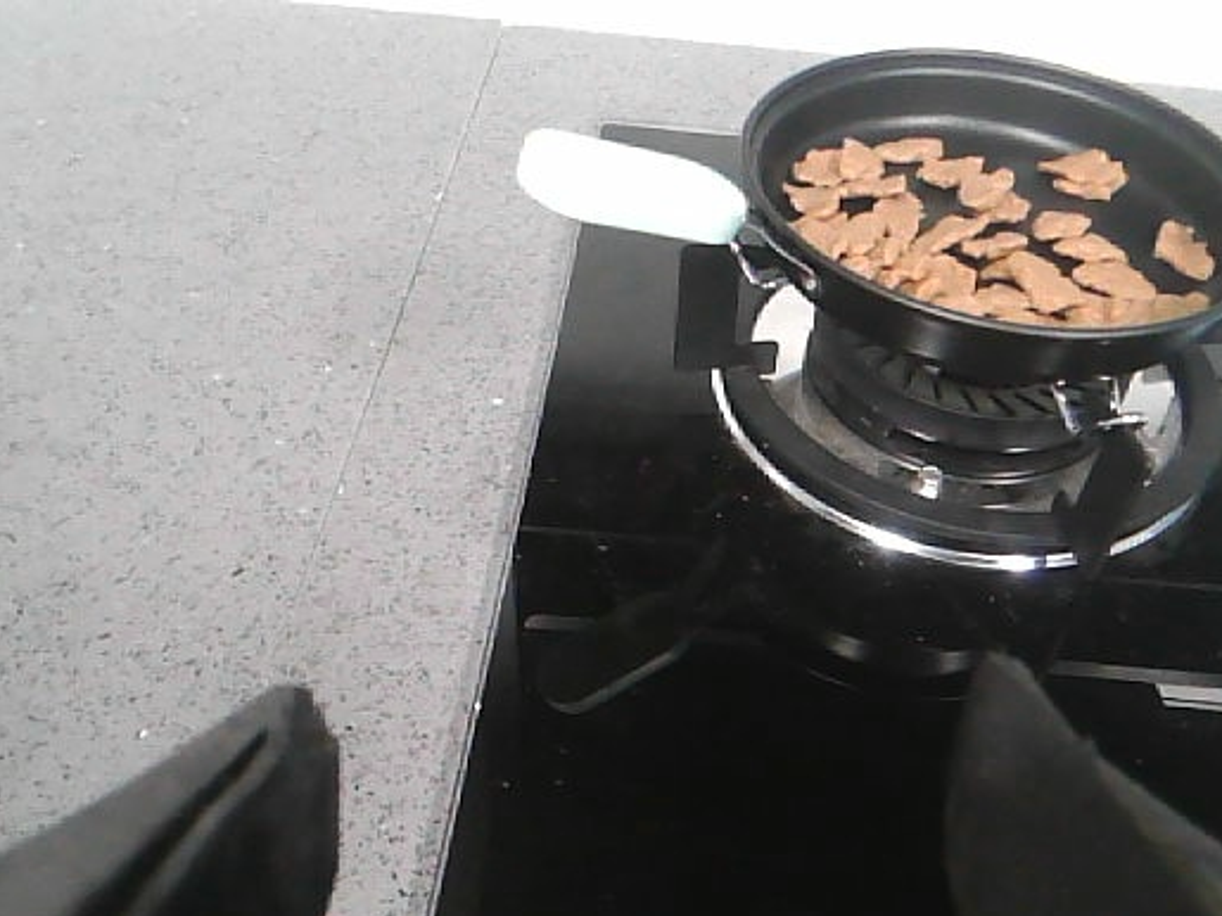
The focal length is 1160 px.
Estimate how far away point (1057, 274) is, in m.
0.356
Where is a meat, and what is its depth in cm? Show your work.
Pixel: (1178, 247)
Opposite edges: (1156, 235), (1213, 263)
Apparent size = √((1213 − 1156)² + (263 − 235)²) = 64 px
True size ≈ 2.0 cm
Depth = focal length × true size ÷ apparent size = 1160 × 2.0 ÷ 64 = 36.2 cm
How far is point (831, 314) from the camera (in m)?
0.342
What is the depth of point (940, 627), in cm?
35.0
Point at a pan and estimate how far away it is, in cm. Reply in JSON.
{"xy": [1019, 112], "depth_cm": 42.1}
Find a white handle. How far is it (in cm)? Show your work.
Pixel: (587, 179)
Opposite edges: (518, 163), (745, 214)
Apparent size = √((745 − 518)² + (214 − 163)²) = 233 px
True size ≈ 6.3 cm
Depth = focal length × true size ÷ apparent size = 1160 × 6.3 ÷ 233 = 31.4 cm
